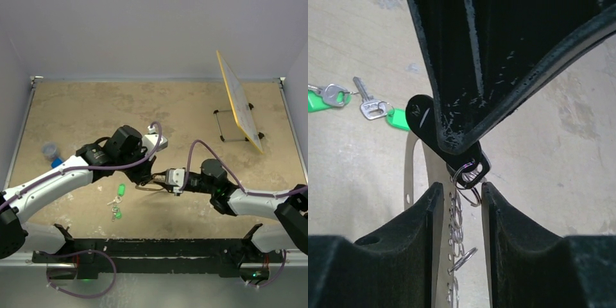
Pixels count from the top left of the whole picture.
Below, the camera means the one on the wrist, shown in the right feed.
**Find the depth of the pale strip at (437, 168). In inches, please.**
6.0 in.

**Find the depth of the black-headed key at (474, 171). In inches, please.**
5.3 in.

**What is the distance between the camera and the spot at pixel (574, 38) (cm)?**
7.3 cm.

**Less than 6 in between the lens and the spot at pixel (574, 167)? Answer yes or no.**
No.

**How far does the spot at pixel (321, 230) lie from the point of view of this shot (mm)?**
217 mm.

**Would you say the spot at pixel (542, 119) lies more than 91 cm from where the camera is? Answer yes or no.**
No.

